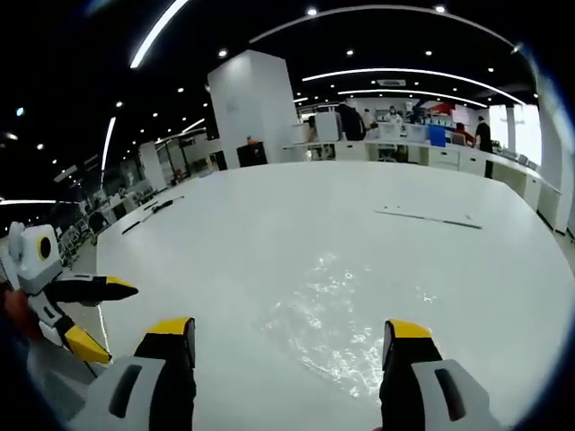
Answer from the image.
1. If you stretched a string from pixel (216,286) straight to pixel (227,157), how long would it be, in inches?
104.4 in or so.
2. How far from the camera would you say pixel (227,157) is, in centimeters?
Looks like 255.6 cm.
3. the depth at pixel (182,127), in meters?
It's about 4.442 m away.
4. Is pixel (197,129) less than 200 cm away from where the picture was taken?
no
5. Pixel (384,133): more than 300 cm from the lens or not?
no
